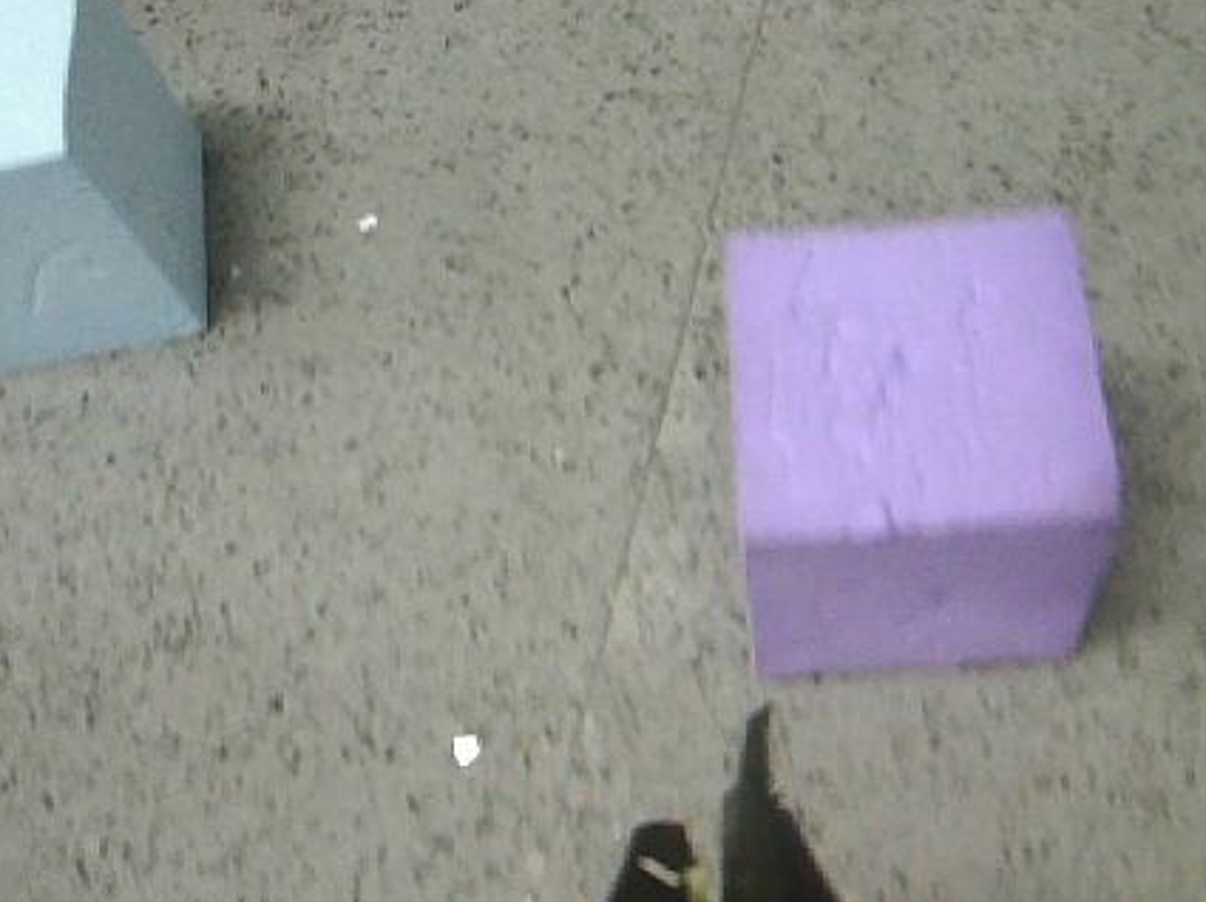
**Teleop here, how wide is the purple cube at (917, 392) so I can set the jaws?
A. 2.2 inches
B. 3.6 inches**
A

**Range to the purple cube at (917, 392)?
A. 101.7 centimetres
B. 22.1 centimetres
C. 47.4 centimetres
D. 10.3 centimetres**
B

